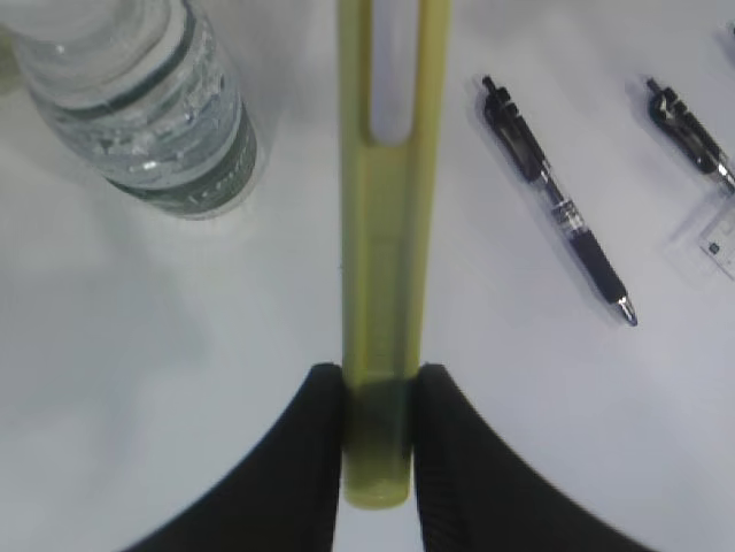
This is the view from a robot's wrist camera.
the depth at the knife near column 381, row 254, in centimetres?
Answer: 9.6
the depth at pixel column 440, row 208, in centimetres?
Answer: 29.2
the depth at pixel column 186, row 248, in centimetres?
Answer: 28.0
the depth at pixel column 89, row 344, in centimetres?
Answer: 27.3
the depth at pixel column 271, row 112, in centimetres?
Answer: 28.8
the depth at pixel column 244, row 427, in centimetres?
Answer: 27.6
